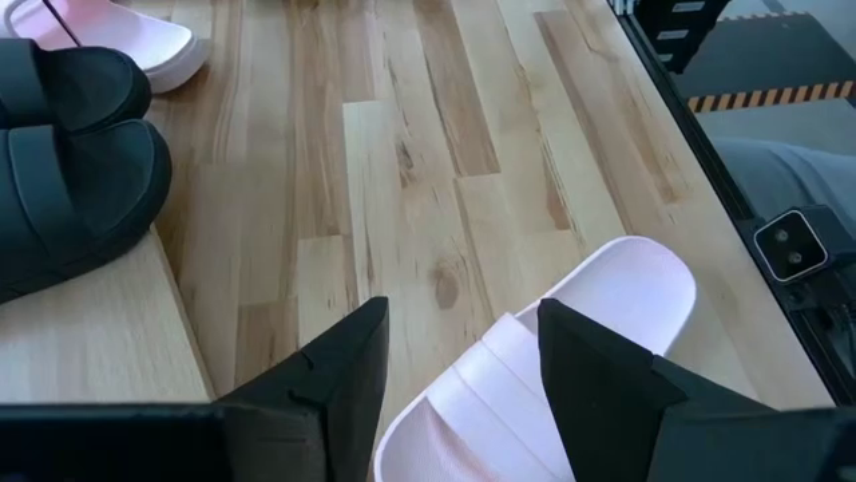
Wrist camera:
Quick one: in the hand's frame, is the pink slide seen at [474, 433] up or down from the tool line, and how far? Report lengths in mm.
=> Down 123 millimeters
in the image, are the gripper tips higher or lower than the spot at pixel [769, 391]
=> Higher
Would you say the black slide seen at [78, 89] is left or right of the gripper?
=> Left
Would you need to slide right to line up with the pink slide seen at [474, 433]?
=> Yes
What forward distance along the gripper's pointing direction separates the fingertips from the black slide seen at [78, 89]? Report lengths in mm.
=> 239 millimeters
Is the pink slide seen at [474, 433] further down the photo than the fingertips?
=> Yes
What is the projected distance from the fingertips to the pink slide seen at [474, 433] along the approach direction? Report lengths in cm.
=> 9.2 centimeters
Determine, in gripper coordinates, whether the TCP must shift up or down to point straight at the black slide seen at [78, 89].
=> Up
